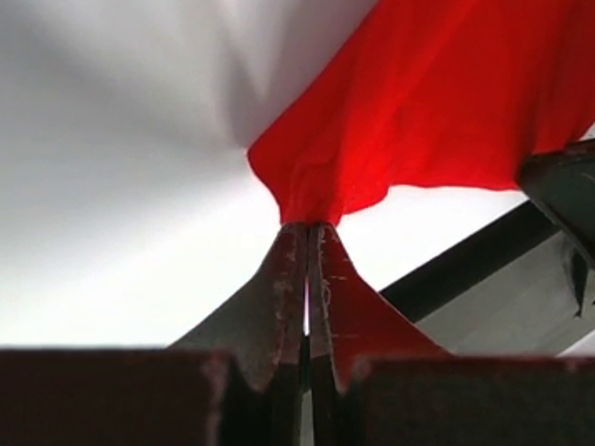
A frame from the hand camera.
1. Which is the more faraway one, point x=199, y=317 or the red cloth near x=525, y=5?
Point x=199, y=317.
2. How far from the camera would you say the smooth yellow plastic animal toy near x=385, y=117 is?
Not found.
3. Calculate the distance from point x=319, y=39 to point x=110, y=54.
48 mm.
